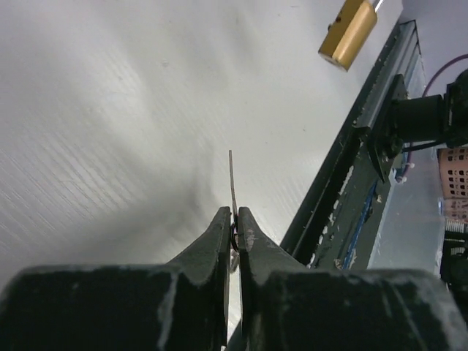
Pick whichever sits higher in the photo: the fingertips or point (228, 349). the fingertips
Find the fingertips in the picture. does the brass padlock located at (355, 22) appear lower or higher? higher
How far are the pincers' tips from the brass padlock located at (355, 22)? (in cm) 10.3 centimetres
